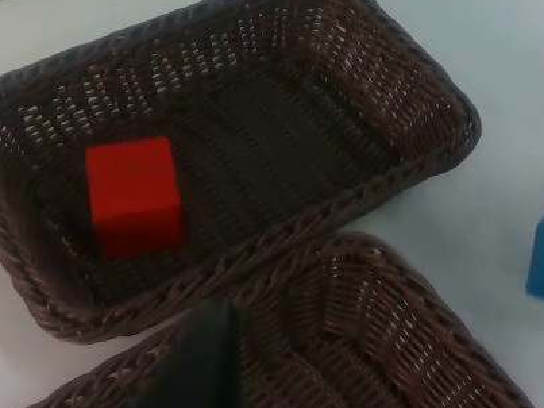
Let me know whether the red cube exceeds 2 centimeters in width. True or false? Answer: true
Depth of the red cube from the viewer? A rough figure will do. Answer: 46 centimeters
